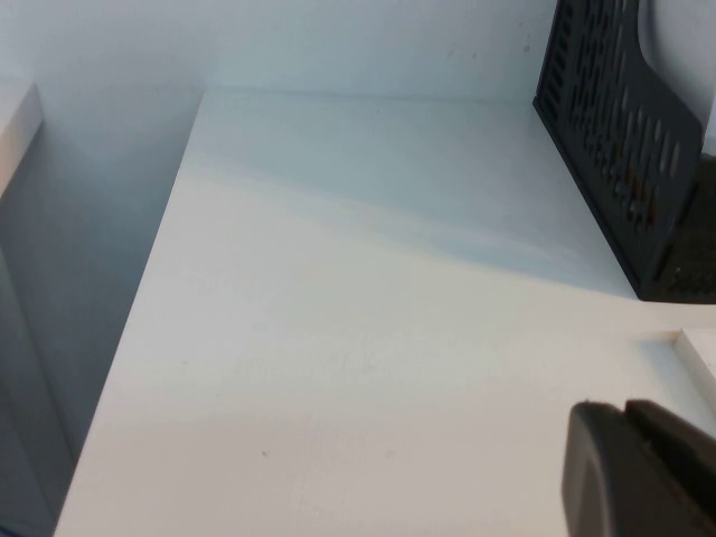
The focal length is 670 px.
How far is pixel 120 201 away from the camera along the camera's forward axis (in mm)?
642

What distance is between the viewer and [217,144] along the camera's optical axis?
1.667 ft

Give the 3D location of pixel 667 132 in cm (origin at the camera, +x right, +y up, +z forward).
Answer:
(16.9, 7.9, 36.7)

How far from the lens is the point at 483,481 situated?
287mm

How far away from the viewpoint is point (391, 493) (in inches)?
11.01

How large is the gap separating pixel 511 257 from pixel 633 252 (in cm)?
7.0

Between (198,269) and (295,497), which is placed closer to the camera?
(295,497)

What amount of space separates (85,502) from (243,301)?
134mm

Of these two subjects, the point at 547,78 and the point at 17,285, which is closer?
the point at 547,78

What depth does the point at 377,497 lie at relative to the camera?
0.278 metres

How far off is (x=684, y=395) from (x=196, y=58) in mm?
443

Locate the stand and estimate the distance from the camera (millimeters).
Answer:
(621, 135), 426 millimeters

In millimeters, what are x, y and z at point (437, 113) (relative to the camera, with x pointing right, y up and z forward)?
(71, 141, 576)

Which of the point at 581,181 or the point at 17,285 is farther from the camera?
the point at 17,285

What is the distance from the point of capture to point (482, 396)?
325 millimetres

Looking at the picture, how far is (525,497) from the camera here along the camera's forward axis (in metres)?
0.282

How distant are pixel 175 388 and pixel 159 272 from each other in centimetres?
9.0

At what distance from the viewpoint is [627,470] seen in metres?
0.088
